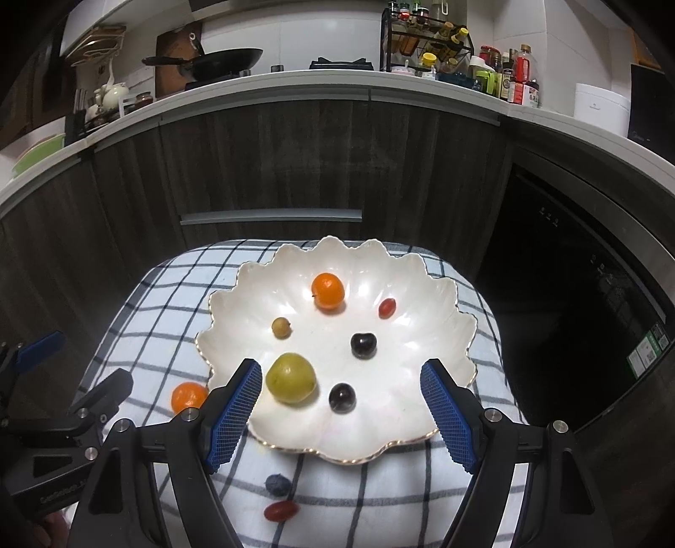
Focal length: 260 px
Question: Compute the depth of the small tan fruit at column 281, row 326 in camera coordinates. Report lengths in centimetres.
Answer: Its depth is about 29.8 cm.

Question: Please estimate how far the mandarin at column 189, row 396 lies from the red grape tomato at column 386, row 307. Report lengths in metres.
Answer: Estimated: 0.253 m.

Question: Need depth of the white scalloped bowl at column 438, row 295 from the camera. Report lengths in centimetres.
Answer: Its depth is about 29.7 cm.

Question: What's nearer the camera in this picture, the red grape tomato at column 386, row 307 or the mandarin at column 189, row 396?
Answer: The mandarin is nearer the lens.

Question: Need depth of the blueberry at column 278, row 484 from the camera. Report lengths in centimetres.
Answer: The depth is 17.3 cm.

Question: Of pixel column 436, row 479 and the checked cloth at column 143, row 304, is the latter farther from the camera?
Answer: yes

